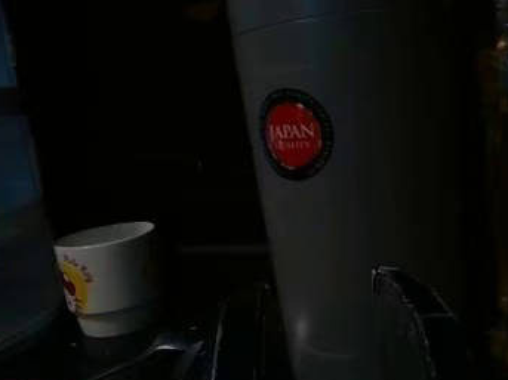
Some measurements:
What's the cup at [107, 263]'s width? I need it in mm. 77 millimetres.
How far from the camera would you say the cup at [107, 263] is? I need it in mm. 468 millimetres.
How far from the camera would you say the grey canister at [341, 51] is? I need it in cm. 29.4 centimetres.
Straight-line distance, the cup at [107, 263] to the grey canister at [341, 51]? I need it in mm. 272 millimetres.
